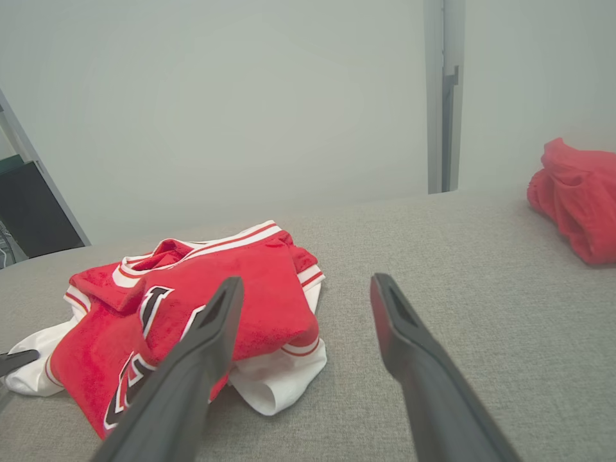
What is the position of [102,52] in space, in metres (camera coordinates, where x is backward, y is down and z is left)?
(-0.680, -0.378, 0.436)

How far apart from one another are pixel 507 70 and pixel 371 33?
0.275 meters

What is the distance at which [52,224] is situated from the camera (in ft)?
5.259

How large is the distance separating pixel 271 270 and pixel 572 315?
8.51 inches

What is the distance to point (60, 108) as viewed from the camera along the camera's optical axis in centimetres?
74.3

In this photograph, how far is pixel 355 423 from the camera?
0.180 metres

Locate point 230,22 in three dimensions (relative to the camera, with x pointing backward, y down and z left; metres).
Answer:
(-0.638, -0.405, 0.153)

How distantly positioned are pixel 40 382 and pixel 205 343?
26.2 cm

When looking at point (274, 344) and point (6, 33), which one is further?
point (6, 33)

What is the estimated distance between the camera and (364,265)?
31.4cm

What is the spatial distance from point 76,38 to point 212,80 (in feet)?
0.979

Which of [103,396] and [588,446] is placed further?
[103,396]

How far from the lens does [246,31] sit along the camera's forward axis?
2.112 feet

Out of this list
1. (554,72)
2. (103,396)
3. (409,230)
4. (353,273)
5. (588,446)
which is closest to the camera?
(588,446)

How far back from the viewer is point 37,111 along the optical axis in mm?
752

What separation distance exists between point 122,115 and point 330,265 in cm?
68.5

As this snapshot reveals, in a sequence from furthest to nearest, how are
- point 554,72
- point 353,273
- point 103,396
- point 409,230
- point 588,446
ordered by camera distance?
point 554,72
point 409,230
point 353,273
point 103,396
point 588,446

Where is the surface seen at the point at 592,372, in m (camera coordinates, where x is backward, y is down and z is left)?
(-0.180, 0.084, -0.171)

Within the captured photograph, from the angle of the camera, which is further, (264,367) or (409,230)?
(409,230)

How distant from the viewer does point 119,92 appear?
2.349 feet

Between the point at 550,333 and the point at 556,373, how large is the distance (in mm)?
33

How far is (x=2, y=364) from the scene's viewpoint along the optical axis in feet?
0.783

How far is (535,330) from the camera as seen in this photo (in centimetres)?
21.3
